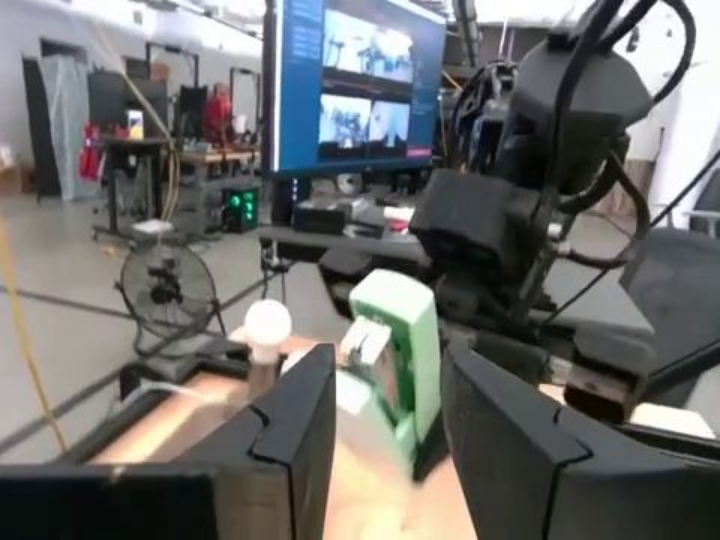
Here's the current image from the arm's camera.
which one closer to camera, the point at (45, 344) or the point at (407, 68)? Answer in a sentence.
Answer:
Out of the point at (45, 344) and the point at (407, 68), closest to the camera is the point at (407, 68).
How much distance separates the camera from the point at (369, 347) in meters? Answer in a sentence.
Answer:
The point at (369, 347) appears at a camera distance of 0.17 m.
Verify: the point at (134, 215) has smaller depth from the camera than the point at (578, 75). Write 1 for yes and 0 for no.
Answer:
0
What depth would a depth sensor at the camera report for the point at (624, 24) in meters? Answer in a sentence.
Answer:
The camera is separated from the point at (624, 24) by 0.24 m.
